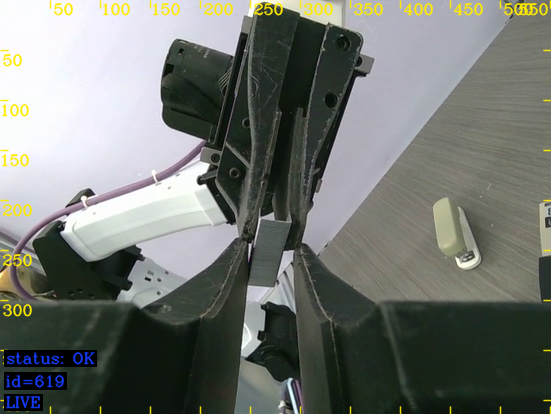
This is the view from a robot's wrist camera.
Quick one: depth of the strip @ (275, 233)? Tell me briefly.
Depth: 13.1 cm.
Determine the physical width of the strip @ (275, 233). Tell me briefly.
The strip @ (275, 233): about 1.2 cm.
